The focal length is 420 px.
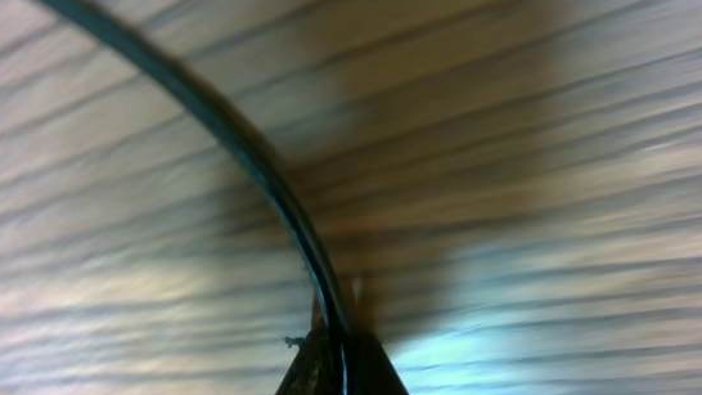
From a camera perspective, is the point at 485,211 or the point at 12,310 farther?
the point at 12,310

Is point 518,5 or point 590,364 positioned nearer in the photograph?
point 518,5

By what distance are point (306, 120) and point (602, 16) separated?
0.169ft

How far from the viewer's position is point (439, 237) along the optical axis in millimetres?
83

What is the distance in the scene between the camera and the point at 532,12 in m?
0.066

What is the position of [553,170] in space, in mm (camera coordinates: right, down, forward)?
(37, -5, 75)

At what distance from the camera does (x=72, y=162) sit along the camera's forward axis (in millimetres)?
86

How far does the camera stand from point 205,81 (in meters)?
0.076

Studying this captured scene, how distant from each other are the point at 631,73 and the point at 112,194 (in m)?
0.101

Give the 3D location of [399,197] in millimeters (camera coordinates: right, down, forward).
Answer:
(9, 0, 81)

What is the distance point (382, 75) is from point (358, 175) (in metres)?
0.019

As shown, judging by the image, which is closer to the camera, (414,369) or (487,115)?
(487,115)

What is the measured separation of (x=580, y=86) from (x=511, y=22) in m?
0.016

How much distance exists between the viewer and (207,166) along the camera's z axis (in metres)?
0.083

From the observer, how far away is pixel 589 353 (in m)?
0.090

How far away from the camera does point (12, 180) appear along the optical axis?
0.090 m

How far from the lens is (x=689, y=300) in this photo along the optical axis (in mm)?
82

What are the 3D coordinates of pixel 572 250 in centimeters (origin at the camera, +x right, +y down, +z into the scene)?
(4.3, 1.0, 8.1)

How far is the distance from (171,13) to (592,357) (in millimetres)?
109

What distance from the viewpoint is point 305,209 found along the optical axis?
0.084m
